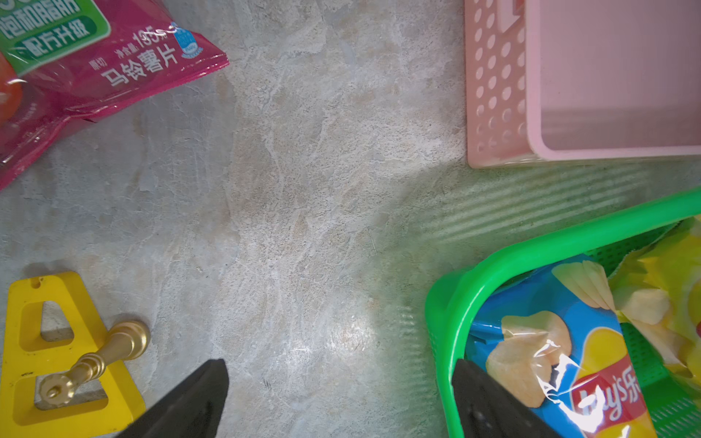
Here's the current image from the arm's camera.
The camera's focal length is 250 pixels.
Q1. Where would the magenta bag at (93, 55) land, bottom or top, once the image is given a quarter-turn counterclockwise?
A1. bottom

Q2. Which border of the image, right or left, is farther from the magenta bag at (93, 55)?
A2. right

